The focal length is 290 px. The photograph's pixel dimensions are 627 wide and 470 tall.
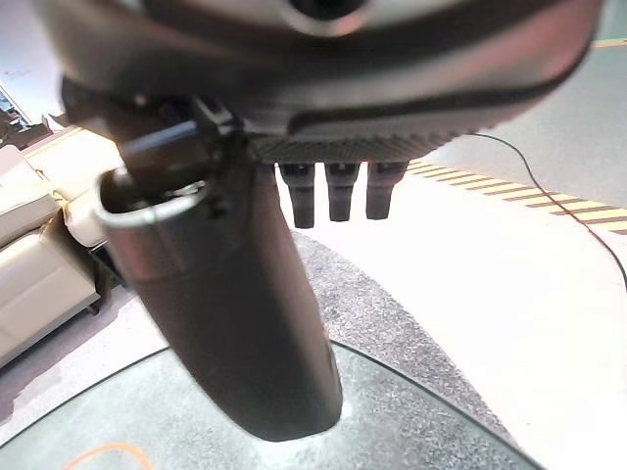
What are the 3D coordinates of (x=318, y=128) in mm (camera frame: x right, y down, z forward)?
(1, -22, 54)

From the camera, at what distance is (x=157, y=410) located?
561mm

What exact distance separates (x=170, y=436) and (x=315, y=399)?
578 mm

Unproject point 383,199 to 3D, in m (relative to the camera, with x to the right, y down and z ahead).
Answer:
(0.031, -0.021, 0.131)

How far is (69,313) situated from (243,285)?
133.0 centimetres

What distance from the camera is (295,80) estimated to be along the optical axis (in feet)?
0.15

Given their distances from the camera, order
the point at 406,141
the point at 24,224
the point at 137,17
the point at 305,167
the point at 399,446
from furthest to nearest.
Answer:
the point at 24,224 > the point at 399,446 > the point at 305,167 > the point at 406,141 > the point at 137,17

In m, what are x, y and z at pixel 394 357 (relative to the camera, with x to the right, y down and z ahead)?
(0.134, 0.187, 0.489)

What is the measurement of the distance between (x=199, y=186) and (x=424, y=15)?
0.148ft

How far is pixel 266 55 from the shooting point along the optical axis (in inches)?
1.72

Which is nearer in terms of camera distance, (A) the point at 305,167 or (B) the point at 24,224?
(A) the point at 305,167

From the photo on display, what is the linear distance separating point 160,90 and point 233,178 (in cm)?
1.8

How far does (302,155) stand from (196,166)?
0.080 ft

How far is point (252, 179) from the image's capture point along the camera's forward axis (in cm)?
5.1

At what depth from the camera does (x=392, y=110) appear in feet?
0.17

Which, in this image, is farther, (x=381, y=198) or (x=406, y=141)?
(x=381, y=198)

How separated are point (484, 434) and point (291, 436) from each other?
7.82 inches

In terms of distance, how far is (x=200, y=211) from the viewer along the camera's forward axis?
42 mm

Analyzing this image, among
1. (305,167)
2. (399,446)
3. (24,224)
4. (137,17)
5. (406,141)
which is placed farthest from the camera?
(24,224)

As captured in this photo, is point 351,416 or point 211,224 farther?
point 351,416

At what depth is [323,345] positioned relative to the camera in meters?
0.07

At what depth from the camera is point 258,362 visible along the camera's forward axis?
2.21 inches

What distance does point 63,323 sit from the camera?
42.75 inches
